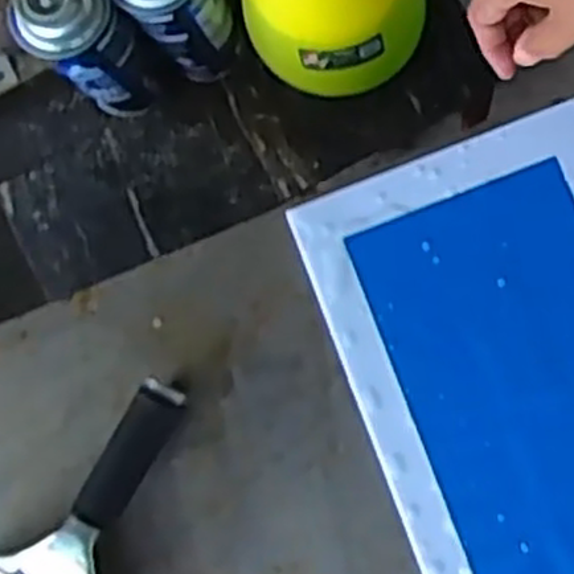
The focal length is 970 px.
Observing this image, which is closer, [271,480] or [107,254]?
[271,480]

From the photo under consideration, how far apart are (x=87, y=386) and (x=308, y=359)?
0.135m

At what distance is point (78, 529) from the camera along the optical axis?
59.5 cm

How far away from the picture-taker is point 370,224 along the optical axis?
0.606 metres

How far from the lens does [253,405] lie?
0.616 meters

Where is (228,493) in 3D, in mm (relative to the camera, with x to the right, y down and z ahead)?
(-33, 123, 613)

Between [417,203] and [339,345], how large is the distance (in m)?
0.101

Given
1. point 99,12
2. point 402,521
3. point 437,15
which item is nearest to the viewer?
point 402,521

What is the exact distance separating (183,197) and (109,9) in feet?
0.586

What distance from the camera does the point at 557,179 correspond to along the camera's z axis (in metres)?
0.591

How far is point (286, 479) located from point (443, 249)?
6.63 inches

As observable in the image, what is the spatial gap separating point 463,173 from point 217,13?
0.244 metres

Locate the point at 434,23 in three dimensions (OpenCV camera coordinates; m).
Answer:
(0.118, -0.213, 0.760)

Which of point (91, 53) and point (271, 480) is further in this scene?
point (91, 53)

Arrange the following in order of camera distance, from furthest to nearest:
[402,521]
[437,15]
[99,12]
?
[437,15] > [99,12] > [402,521]

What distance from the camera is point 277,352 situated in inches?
24.35

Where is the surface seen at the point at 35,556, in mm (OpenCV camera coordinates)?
(-139, 151, 603)

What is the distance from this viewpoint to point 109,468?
0.596 m

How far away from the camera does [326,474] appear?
23.84 inches

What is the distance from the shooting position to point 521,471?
586mm

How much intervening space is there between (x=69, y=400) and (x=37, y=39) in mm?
235

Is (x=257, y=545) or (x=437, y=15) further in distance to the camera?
(x=437, y=15)

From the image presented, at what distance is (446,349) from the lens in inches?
23.49
